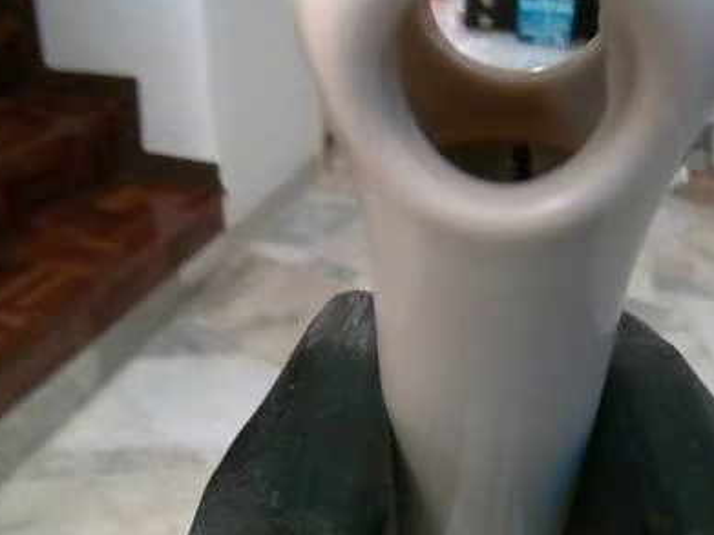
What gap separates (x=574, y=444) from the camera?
0.068m

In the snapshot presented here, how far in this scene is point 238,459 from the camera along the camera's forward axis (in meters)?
0.071

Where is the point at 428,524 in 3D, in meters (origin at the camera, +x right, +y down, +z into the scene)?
(0.007, 0.025, 0.073)

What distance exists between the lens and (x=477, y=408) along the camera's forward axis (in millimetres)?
62

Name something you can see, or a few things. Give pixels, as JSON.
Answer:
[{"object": "broom handle", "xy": [493, 238]}]

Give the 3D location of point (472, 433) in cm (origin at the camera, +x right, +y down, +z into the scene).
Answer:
(1.0, 1.4, 6.4)

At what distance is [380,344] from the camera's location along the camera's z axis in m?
0.067

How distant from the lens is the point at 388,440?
67 millimetres

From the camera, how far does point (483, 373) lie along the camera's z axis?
0.059 meters

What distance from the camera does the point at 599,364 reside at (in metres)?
0.064

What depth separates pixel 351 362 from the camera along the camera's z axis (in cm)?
7.4
